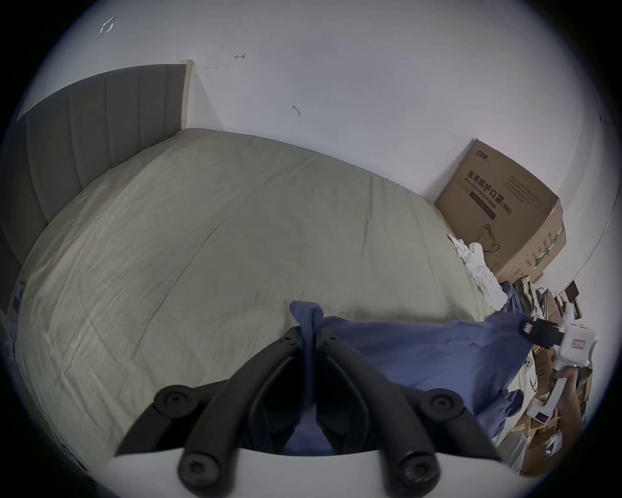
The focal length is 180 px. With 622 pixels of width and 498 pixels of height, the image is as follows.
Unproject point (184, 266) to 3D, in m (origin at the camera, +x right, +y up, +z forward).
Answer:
(-0.192, -0.025, 0.237)

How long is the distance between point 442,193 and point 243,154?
1080 millimetres

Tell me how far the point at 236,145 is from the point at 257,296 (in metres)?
0.631

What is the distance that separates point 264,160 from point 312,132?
35.5 cm

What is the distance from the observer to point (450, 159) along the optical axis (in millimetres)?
752

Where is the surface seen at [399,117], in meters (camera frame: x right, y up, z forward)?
(0.416, 0.624, 0.655)

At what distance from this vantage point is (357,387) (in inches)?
2.16

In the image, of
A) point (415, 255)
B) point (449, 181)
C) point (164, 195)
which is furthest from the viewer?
point (449, 181)

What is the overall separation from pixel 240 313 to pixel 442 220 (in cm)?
97.2

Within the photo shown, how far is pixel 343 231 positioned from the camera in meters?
0.413

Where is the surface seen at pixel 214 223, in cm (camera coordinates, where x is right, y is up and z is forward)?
(-18.0, 4.9, 31.1)

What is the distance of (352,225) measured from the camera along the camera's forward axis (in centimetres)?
44.5

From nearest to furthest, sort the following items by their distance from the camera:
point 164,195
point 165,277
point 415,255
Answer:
point 165,277 → point 164,195 → point 415,255

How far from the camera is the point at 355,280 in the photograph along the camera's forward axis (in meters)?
0.325

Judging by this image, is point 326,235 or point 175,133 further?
point 175,133

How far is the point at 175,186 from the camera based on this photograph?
0.349 metres

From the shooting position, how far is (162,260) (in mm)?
227

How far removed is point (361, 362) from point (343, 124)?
91.6 centimetres

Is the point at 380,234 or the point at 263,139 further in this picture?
the point at 263,139

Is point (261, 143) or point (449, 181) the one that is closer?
point (261, 143)

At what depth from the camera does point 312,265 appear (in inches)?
12.54

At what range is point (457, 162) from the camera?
2.477 ft

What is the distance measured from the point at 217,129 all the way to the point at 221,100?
160mm
